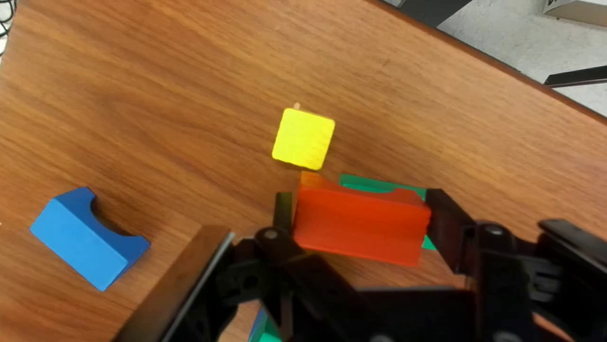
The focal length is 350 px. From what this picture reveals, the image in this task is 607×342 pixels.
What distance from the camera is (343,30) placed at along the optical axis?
0.212m

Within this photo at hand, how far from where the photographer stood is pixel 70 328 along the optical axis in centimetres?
25.7

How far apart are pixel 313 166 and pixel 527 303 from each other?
0.129 meters

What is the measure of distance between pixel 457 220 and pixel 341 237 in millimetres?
51

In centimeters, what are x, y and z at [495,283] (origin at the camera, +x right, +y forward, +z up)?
(4.8, 8.8, -2.8)

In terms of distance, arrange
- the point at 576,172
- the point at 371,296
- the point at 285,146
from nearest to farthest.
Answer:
1. the point at 371,296
2. the point at 285,146
3. the point at 576,172

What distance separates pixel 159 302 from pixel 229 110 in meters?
0.154

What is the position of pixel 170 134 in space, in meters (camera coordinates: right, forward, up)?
(-0.087, 0.227, 0.024)

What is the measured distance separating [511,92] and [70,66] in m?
0.278

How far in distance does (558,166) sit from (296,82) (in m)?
0.171

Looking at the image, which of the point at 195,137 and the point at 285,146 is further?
the point at 195,137

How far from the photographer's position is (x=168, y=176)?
0.762ft

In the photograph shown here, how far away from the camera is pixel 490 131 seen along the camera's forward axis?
0.216m

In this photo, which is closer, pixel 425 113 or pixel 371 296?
pixel 371 296

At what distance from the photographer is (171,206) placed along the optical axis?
0.236 m

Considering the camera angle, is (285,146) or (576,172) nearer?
(285,146)

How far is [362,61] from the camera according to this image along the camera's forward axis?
214 millimetres

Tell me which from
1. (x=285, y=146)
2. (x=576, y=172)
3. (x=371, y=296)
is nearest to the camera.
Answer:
(x=371, y=296)

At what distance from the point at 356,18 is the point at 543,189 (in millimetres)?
159

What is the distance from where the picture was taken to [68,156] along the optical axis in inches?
9.26

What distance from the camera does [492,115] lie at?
214mm

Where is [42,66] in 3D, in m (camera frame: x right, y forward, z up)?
(-0.169, 0.226, 0.069)

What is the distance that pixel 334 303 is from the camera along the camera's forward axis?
0.080m
